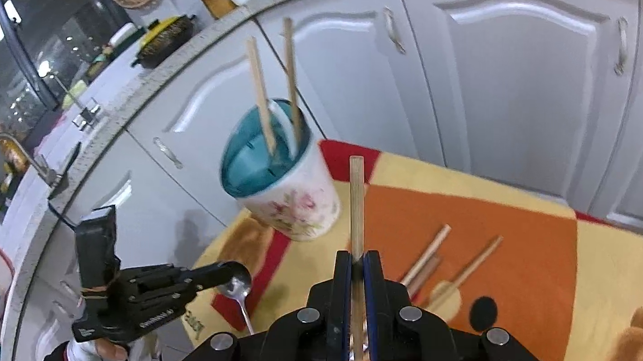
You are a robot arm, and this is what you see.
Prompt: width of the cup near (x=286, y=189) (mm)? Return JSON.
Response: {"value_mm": 110}

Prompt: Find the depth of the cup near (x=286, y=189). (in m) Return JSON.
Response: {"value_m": 0.271}

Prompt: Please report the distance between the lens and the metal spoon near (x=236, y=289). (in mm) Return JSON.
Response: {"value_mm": 266}

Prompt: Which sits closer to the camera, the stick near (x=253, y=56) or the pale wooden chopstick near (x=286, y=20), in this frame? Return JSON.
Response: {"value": "pale wooden chopstick"}

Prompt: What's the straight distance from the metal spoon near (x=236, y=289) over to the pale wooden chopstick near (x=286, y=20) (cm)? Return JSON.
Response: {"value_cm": 28.3}

